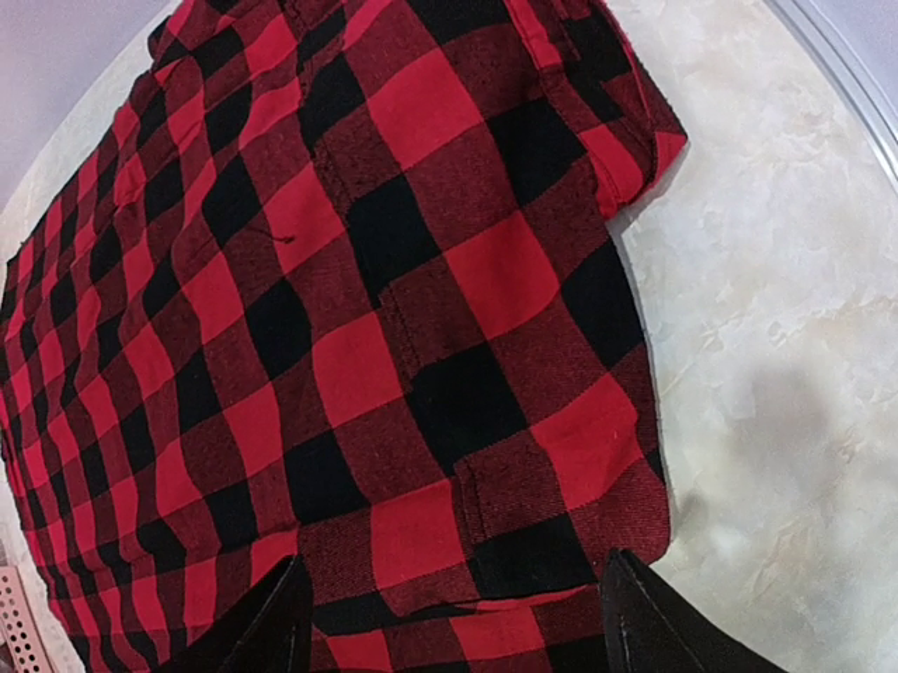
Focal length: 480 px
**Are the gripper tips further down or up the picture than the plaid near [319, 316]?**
Down

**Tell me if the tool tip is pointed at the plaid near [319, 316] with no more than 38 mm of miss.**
No

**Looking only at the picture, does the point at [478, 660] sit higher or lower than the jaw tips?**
Lower

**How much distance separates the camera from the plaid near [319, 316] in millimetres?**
212

